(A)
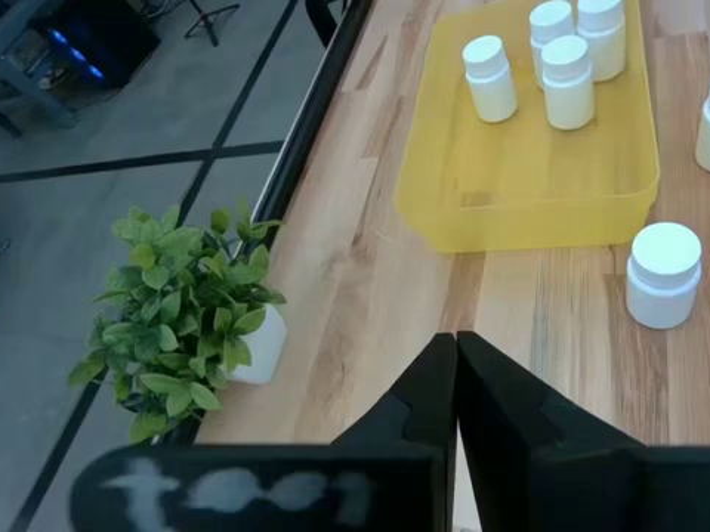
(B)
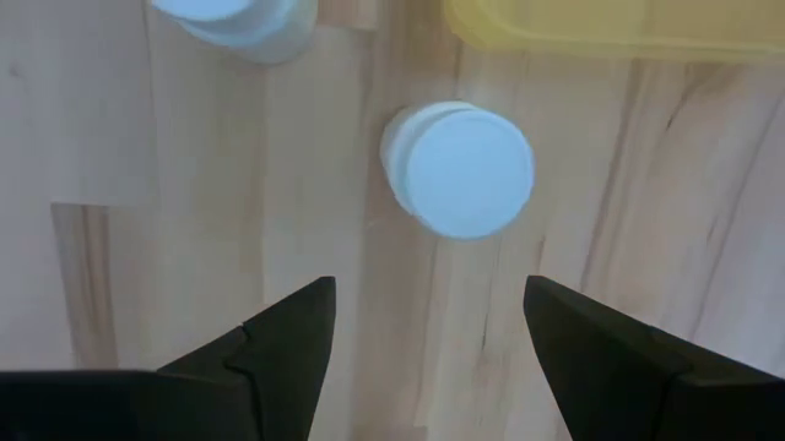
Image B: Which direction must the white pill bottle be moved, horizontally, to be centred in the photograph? Right.
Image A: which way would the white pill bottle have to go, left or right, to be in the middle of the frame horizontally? Left.
